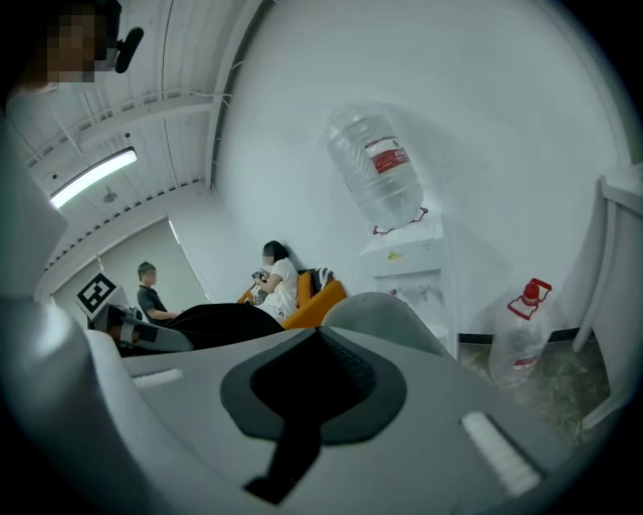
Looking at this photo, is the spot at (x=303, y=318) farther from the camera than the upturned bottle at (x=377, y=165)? Yep
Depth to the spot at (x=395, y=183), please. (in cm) About 42.2 cm
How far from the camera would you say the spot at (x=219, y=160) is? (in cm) About 186.7 cm
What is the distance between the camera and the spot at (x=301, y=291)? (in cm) About 128.7 cm
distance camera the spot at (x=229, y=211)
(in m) About 2.362 m
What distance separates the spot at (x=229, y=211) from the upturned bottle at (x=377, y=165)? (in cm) About 264.4 cm
